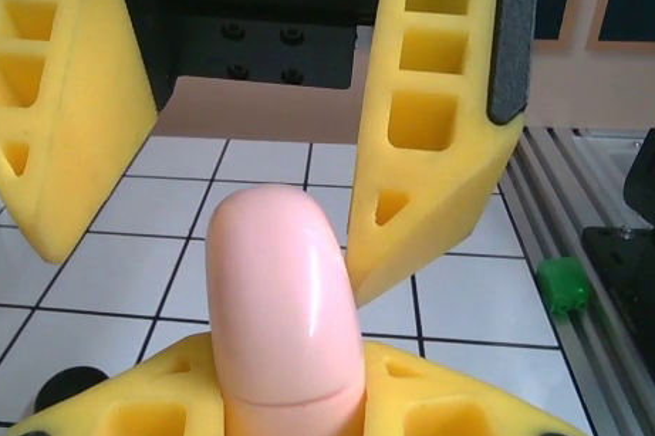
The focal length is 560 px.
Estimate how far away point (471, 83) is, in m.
0.09
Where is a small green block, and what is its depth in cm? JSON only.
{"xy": [561, 279], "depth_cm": 44.7}
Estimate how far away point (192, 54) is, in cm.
15.9
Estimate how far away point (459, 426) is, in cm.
6.9
